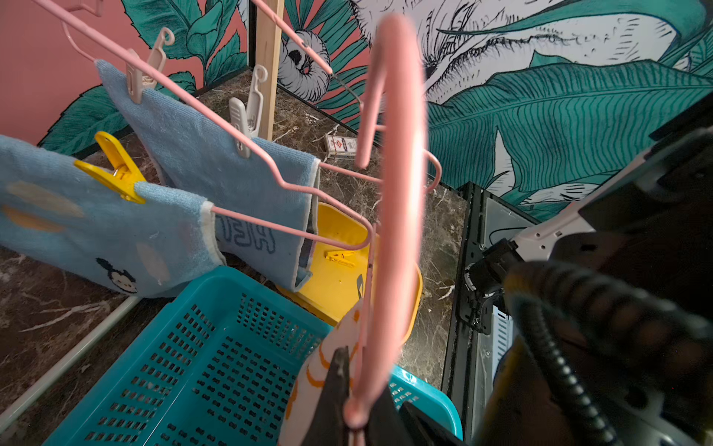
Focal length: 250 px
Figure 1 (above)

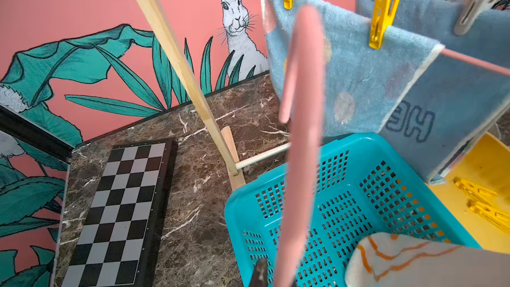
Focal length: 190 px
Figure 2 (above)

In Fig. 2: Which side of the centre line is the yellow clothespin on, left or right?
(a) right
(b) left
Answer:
a
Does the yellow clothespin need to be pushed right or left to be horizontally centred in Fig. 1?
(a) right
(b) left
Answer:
a
